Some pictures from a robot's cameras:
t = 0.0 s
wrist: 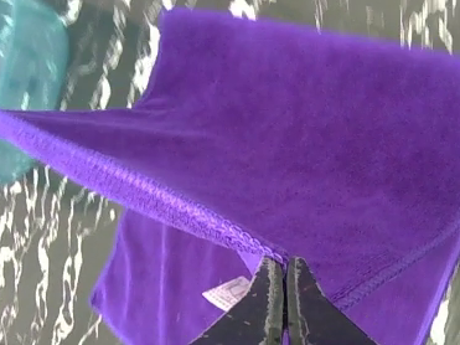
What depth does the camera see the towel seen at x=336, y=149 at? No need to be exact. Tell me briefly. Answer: Roughly 0.32 m from the viewpoint.
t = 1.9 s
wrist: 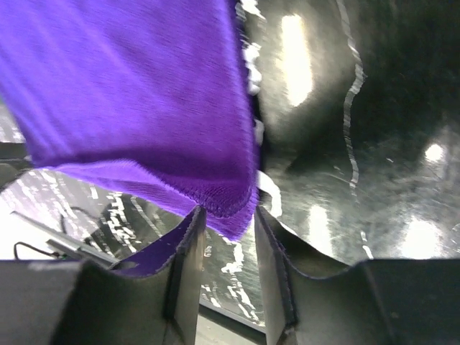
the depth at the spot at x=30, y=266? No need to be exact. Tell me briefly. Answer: Maybe 0.03 m.
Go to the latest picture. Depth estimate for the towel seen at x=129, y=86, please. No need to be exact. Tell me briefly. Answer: 0.17 m, roughly.
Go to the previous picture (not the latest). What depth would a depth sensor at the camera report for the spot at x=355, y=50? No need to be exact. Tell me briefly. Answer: Roughly 0.32 m from the viewpoint.
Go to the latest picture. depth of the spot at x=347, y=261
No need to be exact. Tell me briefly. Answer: About 0.16 m.
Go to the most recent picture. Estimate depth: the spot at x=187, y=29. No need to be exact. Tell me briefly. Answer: Roughly 0.13 m from the viewpoint.
